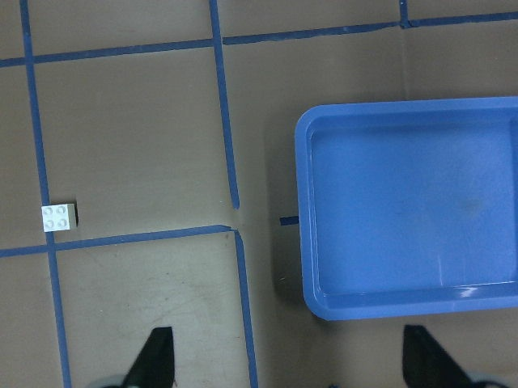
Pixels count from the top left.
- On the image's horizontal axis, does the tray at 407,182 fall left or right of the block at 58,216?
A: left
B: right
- B
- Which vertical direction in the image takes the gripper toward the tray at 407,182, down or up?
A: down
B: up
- B
